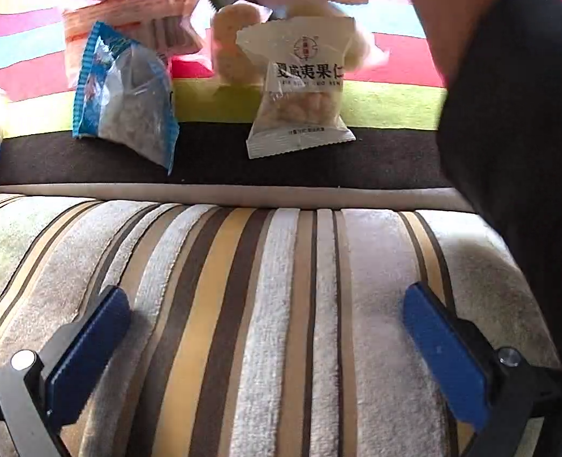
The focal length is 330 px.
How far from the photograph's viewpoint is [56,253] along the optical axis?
0.13m

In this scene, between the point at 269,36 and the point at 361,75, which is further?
the point at 361,75

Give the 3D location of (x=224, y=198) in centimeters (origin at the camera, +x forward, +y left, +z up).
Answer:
(17.6, 3.0, 1.6)

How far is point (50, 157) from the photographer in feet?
0.61

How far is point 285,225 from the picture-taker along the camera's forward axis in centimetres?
14.4

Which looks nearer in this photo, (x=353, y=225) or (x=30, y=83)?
(x=353, y=225)

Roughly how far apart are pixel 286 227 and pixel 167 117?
94mm

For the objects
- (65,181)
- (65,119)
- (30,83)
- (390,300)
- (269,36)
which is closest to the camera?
(390,300)

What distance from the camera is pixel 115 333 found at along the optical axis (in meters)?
0.09

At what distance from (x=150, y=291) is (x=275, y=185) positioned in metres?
0.09

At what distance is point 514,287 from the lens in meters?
0.12

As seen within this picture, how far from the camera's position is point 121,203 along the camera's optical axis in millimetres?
163

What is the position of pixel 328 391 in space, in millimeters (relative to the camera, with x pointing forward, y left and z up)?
(88, -14, -48)

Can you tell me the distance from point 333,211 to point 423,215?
0.163 feet

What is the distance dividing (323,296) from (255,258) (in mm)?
30

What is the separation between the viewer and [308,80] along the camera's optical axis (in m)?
0.16

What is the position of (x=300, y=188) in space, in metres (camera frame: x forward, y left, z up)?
(0.176, -0.011, 0.021)

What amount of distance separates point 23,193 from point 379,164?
0.23 metres

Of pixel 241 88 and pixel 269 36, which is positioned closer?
pixel 269 36

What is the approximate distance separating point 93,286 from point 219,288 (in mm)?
52

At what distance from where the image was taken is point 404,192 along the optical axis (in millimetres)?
175

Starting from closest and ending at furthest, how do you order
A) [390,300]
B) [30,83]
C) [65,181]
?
[390,300] < [65,181] < [30,83]

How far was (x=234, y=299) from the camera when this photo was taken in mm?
112
